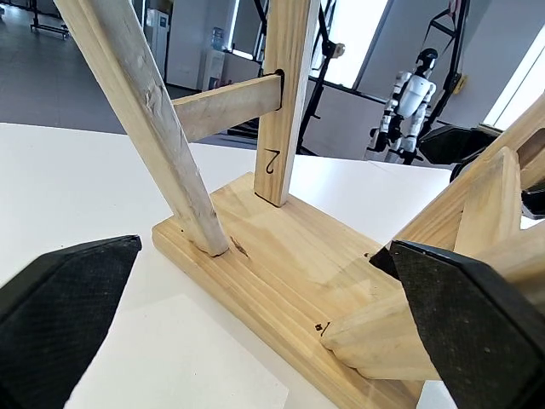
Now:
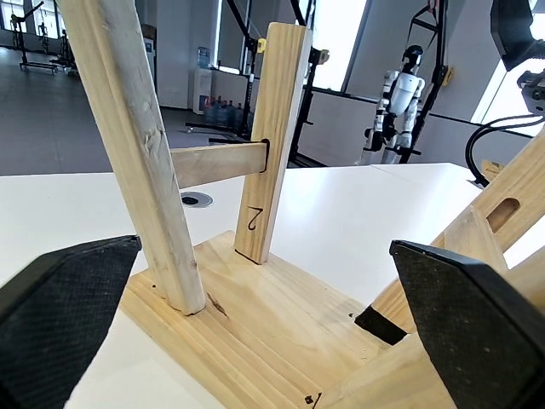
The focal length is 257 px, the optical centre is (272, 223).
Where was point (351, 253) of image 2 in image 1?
hidden
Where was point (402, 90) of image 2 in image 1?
[412, 93]
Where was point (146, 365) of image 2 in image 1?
hidden
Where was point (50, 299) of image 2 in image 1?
on the gripper
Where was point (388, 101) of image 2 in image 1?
[397, 103]
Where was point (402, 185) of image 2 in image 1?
[396, 183]
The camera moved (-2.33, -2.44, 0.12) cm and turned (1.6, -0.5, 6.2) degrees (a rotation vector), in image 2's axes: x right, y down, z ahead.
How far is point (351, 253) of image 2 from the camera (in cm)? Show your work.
Match in image 1: hidden, so can't triangulate
Depth by eye ≈ 37.1 cm
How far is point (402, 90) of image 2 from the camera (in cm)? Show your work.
Match in image 1: (412, 93)
Lens distortion: small
With the camera's turn undone = (412, 93) rotated by (-1.6, 0.5, -6.2) degrees = (399, 87)
Disparity in x = 399 - 402 = -3 px, too small to triangulate
Depth by eye ≈ 180.3 cm
